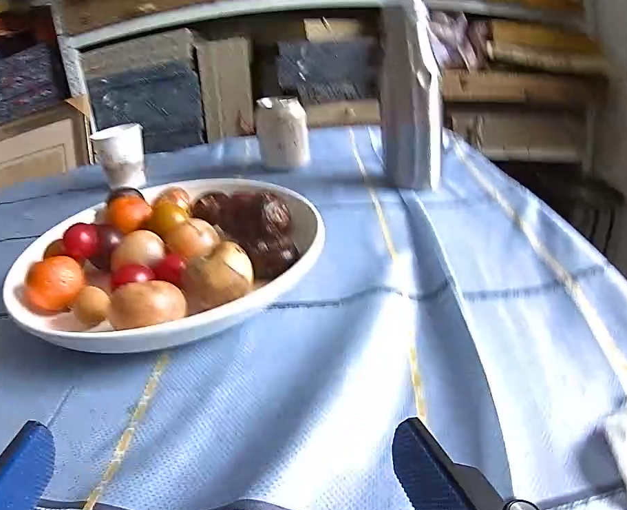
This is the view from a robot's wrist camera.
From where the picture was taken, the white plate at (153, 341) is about 20.9 centimetres away.
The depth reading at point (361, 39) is 125.6 centimetres.
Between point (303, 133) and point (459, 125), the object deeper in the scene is point (459, 125).
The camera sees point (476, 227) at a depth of 37.1 centimetres.
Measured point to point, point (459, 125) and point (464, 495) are 137.6 centimetres apart.
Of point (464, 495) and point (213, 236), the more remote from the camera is point (213, 236).
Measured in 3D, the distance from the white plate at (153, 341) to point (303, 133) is 38.5 centimetres.
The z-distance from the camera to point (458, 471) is 8.2 centimetres.
